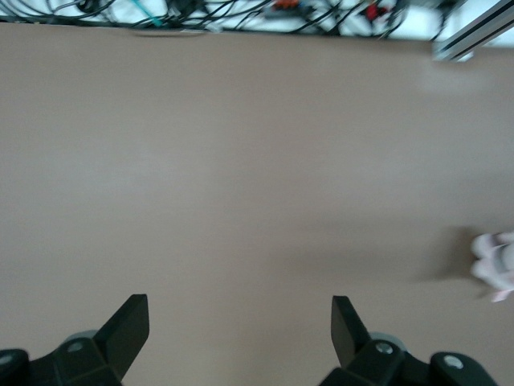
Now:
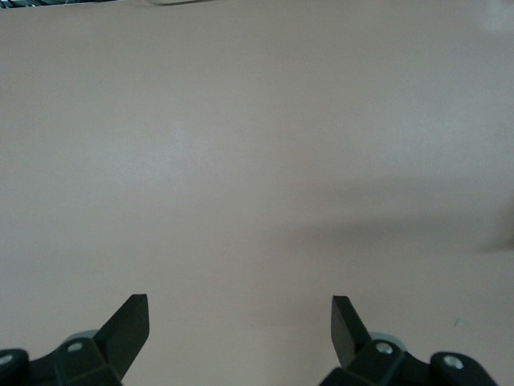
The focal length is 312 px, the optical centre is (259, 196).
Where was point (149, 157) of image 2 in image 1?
[114, 172]
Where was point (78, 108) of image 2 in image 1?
[48, 120]
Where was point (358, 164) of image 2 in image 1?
[308, 194]
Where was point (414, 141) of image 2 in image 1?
[359, 177]
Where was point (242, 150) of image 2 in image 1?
[203, 174]
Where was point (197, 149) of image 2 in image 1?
[161, 169]
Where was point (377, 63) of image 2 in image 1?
[329, 107]
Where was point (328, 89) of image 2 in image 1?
[285, 125]
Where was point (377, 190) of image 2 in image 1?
[324, 219]
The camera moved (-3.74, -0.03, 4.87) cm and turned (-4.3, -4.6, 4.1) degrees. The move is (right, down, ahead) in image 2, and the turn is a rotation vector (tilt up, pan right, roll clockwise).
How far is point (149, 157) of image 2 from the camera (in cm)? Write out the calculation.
In image 1: (114, 172)
Lens distortion: small
Without the rotation = (114, 172) rotated by (4.3, 4.6, -4.1) degrees = (140, 159)
Parallax in x = 140 − 149 = -9 px, too small to triangulate
Depth by eye ≈ 61.7 cm
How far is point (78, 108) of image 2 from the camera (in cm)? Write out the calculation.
In image 1: (48, 120)
Lens distortion: small
Without the rotation = (48, 120) rotated by (4.3, 4.6, -4.1) degrees = (74, 113)
Parallax in y = 113 − 108 = 5 px, too small to triangulate
Depth by eye ≈ 61.0 cm
